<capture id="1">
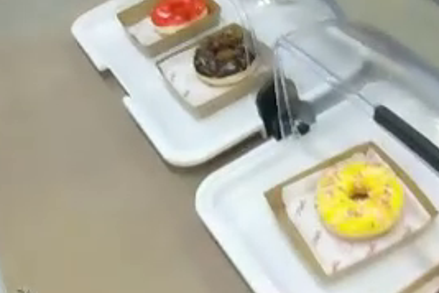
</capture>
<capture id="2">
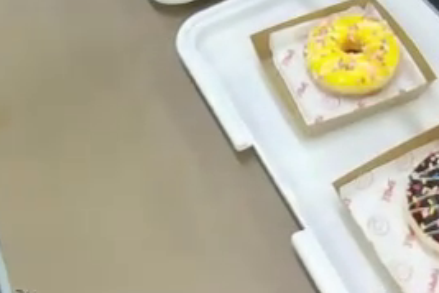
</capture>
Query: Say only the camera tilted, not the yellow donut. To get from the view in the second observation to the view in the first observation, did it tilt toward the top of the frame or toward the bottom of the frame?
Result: toward the top of the frame
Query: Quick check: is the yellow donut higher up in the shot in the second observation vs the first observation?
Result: yes
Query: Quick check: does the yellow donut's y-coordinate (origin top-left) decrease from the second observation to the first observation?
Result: no
